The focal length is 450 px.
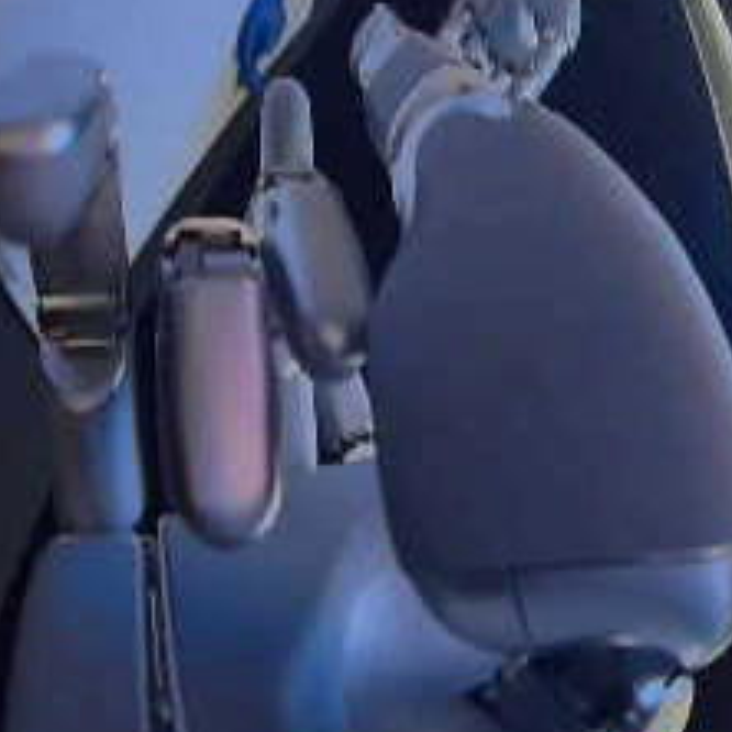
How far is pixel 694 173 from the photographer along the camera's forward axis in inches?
58.97

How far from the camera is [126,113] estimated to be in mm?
186

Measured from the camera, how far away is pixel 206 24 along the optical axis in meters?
0.220

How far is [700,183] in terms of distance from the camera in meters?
1.503

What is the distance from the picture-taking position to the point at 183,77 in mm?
229

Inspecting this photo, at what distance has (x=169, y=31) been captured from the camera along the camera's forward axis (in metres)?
0.185

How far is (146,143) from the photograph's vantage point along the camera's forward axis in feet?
0.748

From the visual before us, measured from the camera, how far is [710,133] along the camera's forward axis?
1655 mm

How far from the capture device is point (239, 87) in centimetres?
33.3
